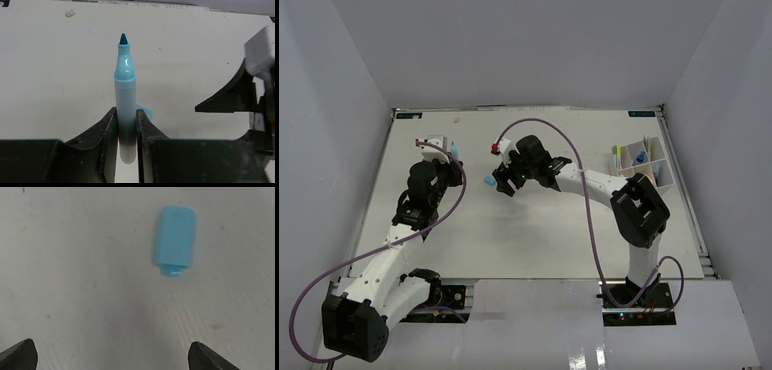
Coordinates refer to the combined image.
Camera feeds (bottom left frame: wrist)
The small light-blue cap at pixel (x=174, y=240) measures 2.6 cm across.
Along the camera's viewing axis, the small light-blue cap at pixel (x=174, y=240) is 22.7 cm out.
